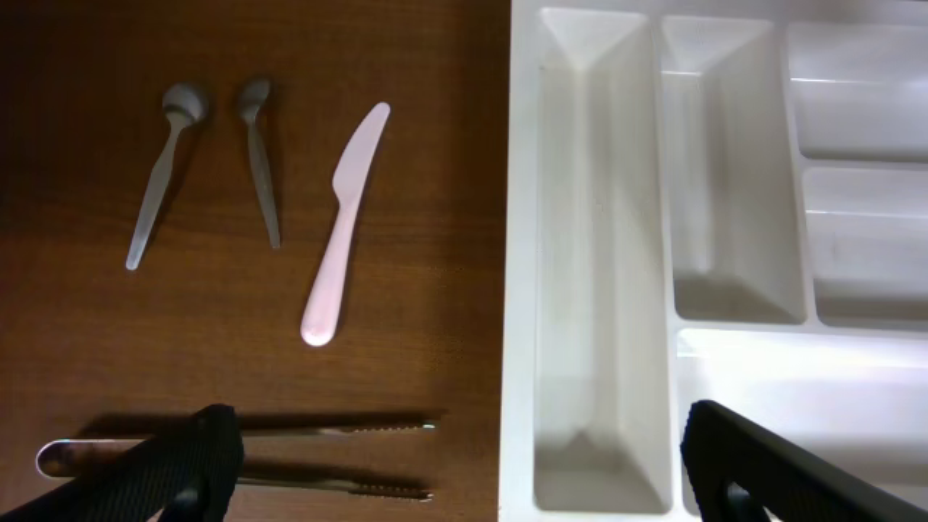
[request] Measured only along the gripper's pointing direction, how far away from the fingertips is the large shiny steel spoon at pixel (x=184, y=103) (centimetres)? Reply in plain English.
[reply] The approach depth from the fingertips to the large shiny steel spoon at pixel (x=184, y=103) is about 26.8 centimetres.
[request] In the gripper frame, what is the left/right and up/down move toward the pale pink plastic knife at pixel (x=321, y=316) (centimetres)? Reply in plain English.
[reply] To line the gripper up with the pale pink plastic knife at pixel (x=321, y=316) in its own frame, it should move 9.1 centimetres to the left and 9.0 centimetres down.
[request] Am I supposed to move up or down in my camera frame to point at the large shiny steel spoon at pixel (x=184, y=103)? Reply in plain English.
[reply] As shown by the wrist cam, the gripper reaches the large shiny steel spoon at pixel (x=184, y=103) in aim by moving up.
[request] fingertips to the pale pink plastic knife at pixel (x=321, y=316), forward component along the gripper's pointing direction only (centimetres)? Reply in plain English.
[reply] The remaining forward travel before the fingers are even with the pale pink plastic knife is 18.2 centimetres.
